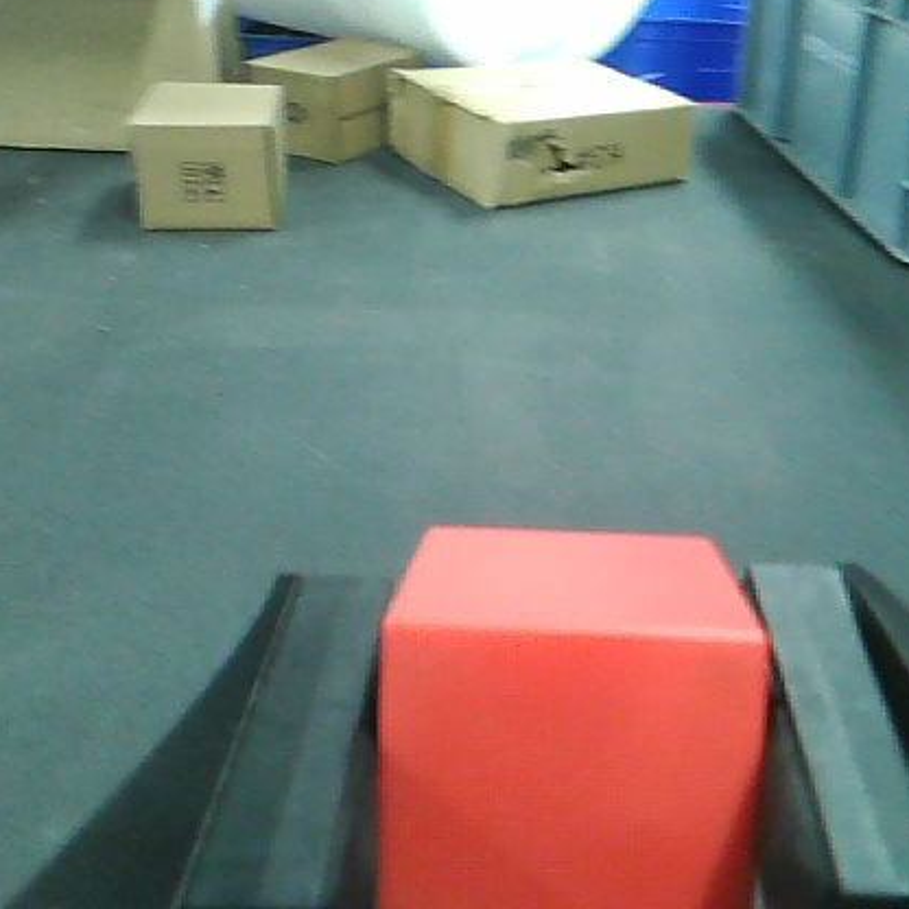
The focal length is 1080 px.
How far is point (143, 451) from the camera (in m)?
0.63
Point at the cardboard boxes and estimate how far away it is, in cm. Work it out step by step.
Location: (208, 151)
Opposite edges: (132, 156), (285, 156)
Size in the image = 285 − 132 = 153 px
True size ≈ 12.3 cm
Depth = focal length × true size ÷ size in the image = 1080 × 12.3 ÷ 153 = 86.8 cm
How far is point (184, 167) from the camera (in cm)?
91.9
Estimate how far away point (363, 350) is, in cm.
76.3
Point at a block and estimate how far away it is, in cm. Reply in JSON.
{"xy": [575, 737], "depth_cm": 9.2}
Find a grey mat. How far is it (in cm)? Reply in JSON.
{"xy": [514, 409], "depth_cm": 69.7}
